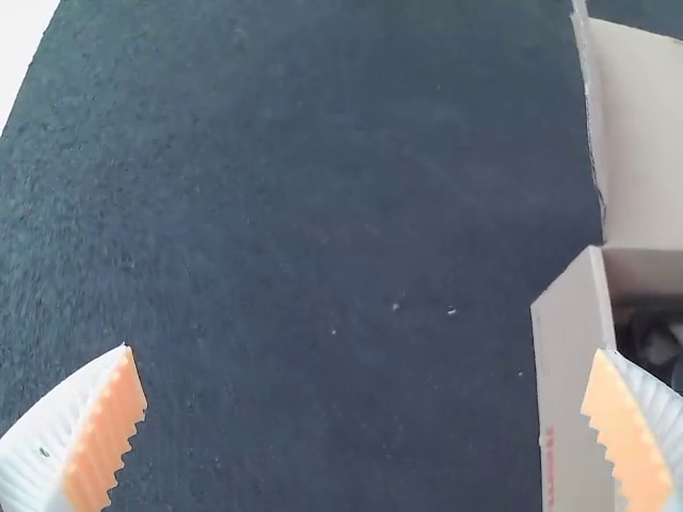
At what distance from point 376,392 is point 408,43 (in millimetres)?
250

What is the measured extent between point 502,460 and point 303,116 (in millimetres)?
242

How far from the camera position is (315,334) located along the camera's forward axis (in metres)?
0.313

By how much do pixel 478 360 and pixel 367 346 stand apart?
2.42 inches

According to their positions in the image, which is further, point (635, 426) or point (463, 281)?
point (463, 281)

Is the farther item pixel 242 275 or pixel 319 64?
pixel 319 64

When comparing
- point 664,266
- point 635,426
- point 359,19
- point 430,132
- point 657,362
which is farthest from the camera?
point 359,19

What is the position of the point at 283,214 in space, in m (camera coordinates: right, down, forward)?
(-0.049, -0.030, 0.339)

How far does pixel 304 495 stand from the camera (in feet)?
0.918

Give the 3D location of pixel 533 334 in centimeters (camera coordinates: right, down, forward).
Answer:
(9.4, 3.9, 32.4)

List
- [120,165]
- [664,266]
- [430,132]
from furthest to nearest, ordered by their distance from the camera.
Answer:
[430,132], [120,165], [664,266]

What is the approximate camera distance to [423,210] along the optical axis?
0.348 m

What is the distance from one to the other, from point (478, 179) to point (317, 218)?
10.4 cm

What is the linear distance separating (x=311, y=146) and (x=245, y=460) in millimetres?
192

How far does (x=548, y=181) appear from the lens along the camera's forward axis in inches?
14.41

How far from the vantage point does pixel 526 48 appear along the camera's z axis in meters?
0.414

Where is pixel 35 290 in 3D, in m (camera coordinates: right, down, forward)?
(-0.203, 0.015, 0.305)

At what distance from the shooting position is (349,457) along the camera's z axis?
11.40 inches

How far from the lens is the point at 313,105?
0.372 metres

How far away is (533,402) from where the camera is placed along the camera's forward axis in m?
0.309

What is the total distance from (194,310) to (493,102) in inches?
9.47

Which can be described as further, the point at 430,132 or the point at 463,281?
the point at 430,132

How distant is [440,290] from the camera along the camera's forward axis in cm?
33.0
